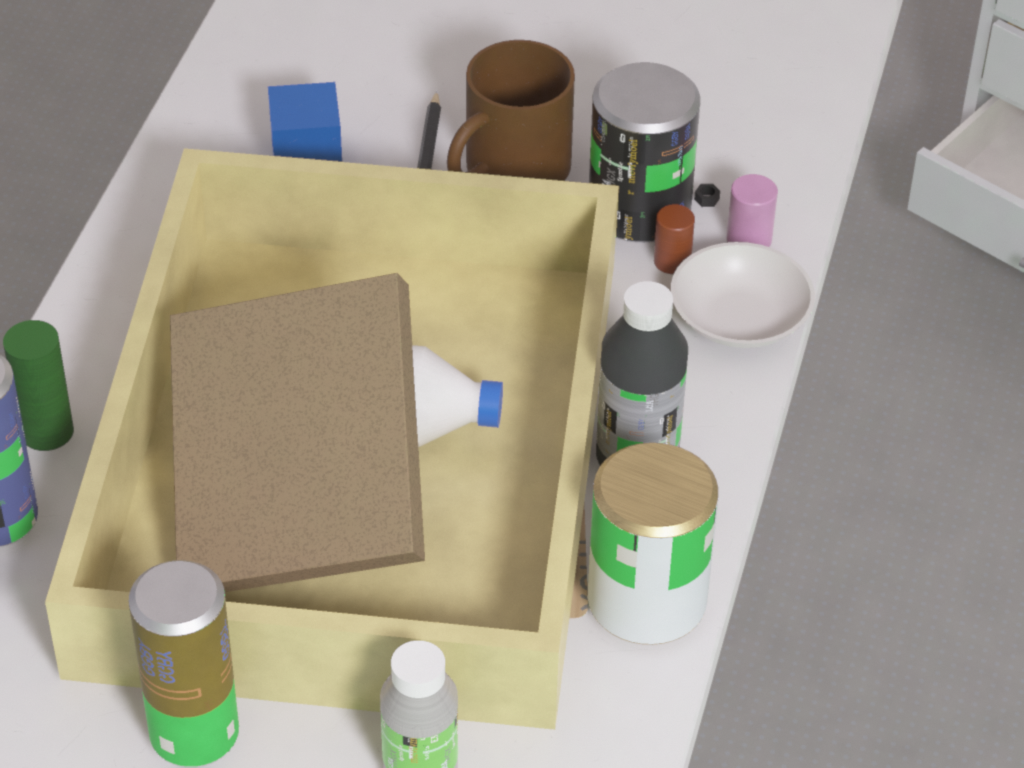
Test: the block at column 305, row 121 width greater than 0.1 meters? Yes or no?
no
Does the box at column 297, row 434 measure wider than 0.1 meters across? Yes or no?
yes
